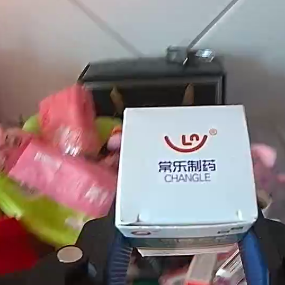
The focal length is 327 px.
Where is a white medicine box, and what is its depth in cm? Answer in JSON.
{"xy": [186, 170], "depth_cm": 8.5}
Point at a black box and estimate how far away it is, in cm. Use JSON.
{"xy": [155, 80], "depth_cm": 57.6}
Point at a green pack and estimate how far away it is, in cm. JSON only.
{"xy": [41, 207], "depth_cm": 31.5}
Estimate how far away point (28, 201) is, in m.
0.317
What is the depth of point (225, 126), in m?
0.096
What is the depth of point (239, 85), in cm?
73.8
